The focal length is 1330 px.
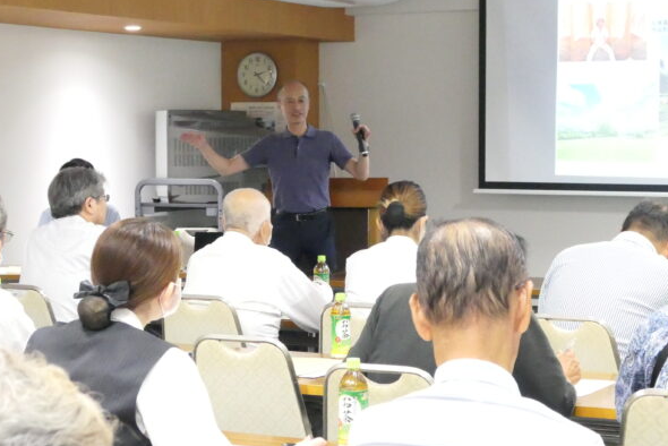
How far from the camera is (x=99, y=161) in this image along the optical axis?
936cm

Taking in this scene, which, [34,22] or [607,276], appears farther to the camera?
[34,22]

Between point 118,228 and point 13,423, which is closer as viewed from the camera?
point 13,423

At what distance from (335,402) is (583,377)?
1.11m

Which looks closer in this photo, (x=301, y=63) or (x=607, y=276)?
(x=607, y=276)

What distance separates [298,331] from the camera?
606cm

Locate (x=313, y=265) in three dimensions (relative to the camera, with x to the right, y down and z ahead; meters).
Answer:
(-0.14, 0.28, 8.85)

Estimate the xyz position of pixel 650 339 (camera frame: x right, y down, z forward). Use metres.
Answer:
(0.85, 0.31, 3.58)

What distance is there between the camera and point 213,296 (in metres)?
5.26

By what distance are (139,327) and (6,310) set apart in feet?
4.26

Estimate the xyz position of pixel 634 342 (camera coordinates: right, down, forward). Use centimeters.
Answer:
(82, 33, 362)

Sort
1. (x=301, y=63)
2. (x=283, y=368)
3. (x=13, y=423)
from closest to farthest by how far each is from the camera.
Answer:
(x=13, y=423) < (x=283, y=368) < (x=301, y=63)

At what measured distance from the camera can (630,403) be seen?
3302 millimetres

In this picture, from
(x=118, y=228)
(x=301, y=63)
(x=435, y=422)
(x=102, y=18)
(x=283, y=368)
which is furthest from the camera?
(x=301, y=63)

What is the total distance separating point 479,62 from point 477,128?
1.81ft

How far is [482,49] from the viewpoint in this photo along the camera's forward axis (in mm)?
10223

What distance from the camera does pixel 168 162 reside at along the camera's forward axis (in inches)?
378

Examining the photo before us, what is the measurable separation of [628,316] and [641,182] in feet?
16.4

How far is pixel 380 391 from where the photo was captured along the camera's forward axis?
3.61m

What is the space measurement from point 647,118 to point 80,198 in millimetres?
5253

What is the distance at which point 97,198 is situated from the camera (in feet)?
19.3

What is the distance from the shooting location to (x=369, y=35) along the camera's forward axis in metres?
11.0

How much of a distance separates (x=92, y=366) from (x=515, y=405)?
1083 millimetres
